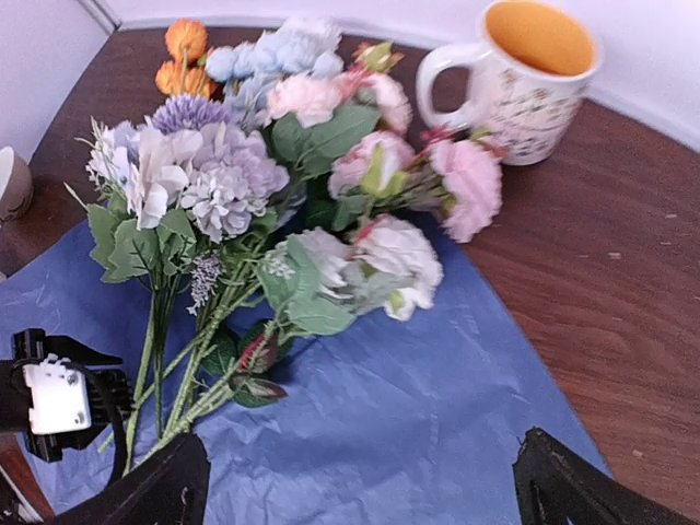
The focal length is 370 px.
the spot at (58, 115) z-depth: 17.1 inches
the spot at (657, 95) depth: 10.8 inches
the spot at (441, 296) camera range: 11.0 inches
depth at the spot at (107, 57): 17.6 inches
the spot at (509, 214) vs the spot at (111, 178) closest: the spot at (111, 178)
